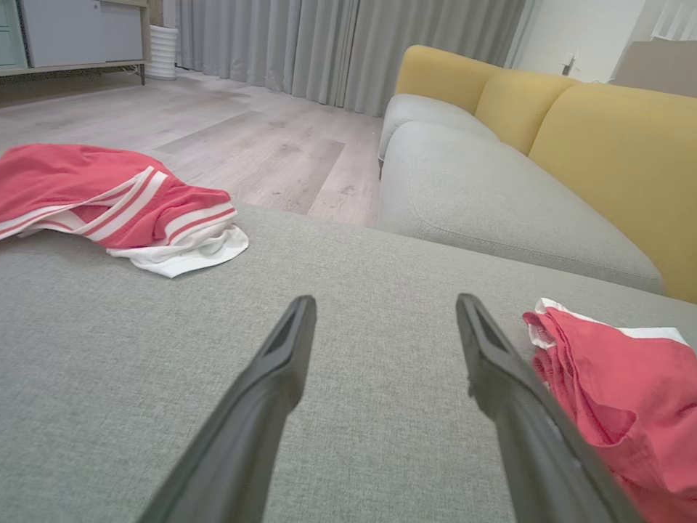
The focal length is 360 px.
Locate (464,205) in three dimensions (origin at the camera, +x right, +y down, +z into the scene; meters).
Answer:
(0.225, -0.110, 0.676)

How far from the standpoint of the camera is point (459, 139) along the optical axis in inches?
48.27

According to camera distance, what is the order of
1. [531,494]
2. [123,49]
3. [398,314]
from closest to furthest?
[531,494] → [398,314] → [123,49]

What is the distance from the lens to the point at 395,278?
0.354m

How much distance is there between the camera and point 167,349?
0.787ft

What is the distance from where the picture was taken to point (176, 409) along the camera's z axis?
0.206 metres

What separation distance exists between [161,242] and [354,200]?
1.262m

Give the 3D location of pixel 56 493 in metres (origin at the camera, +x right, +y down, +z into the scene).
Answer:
(-0.137, 0.108, 0.166)

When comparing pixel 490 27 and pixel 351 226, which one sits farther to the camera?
pixel 490 27

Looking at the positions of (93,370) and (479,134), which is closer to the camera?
(93,370)

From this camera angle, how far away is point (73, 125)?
1693 millimetres

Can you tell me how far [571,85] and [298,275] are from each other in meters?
1.649

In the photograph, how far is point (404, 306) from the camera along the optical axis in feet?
1.025

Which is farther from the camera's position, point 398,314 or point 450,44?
point 450,44

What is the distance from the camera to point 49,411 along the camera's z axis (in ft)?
0.645

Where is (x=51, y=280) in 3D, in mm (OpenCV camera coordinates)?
(-224, 15, 282)

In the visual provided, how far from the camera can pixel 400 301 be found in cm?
31.8

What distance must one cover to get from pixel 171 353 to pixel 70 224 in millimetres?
164

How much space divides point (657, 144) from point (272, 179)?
1343 mm

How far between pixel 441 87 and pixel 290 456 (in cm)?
285.8

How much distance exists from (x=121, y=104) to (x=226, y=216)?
229.1 cm

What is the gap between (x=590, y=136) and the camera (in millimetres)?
1101

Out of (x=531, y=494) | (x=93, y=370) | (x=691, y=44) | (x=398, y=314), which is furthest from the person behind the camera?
(x=691, y=44)
